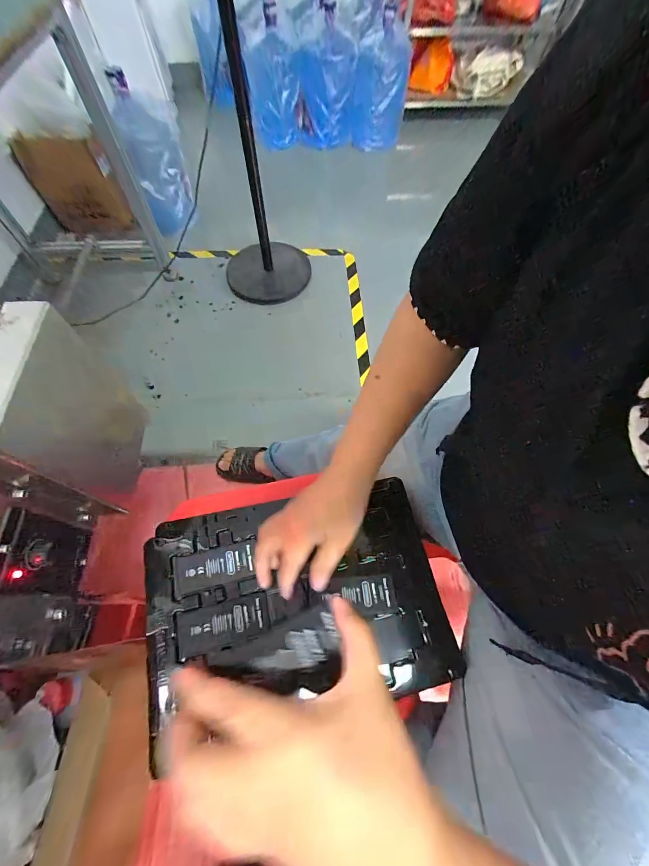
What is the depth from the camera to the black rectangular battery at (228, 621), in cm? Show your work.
Edge pixels: (176, 637), (268, 612)
Physical size parallel to the image plane ~ 10.8 cm
Size in the image = sqrt((268 - 176)**2 + (637 - 612)**2) = 95 px
Focal length ~ 340 px
Distance = focal length * physical size / size in the image = 340 * 10.8 / 95 = 38.7 cm
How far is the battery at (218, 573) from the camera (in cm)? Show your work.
Edge pixels: (173, 579), (253, 560)
Physical size parallel to the image plane ~ 9.9 cm
Size in the image = sqrt((253 - 173)**2 + (579 - 560)**2) = 82 px
Distance = focal length * physical size / size in the image = 340 * 9.9 / 82 = 41.0 cm
